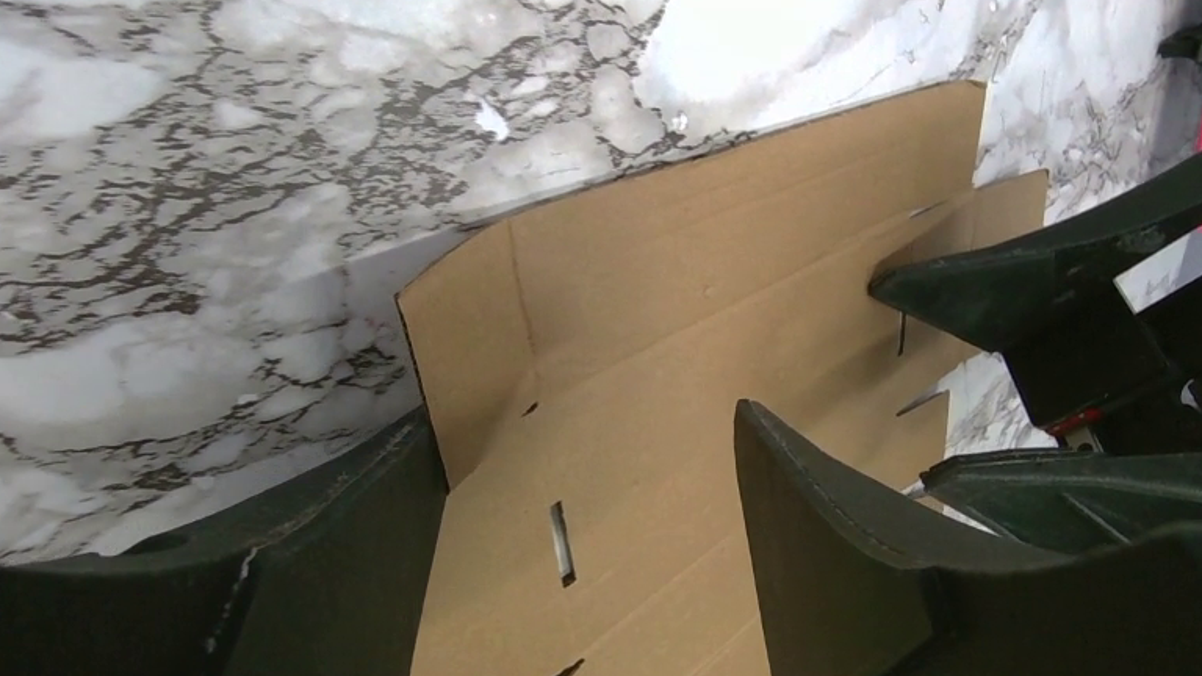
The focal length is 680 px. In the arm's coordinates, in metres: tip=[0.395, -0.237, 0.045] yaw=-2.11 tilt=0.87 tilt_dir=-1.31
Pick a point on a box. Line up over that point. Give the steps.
Box: at (653, 301)
Where the gripper would land: (532, 383)
Gap right in the image ≈ 0.039 m
Gap up in the image ≈ 0.014 m
Image right, in the arm's axes = (cos(yaw), sin(yaw)) = (cos(-2.11), sin(-2.11)) = (-0.513, -0.858)
Image up, in the arm's axes = (-sin(yaw), cos(yaw)) = (0.858, -0.513)
Move = gap right * image right + gap up * image up = 0.039 * (-0.513, -0.858) + 0.014 * (0.858, -0.513) = (-0.008, -0.041) m
Goal = tip + move = (0.395, -0.237) + (-0.008, -0.041) = (0.387, -0.278) m
Distance to move = sqrt((-0.008)^2 + (-0.041)^2) = 0.042 m
Already lined up (within 0.02 m)? 0.042 >= 0.02, so no
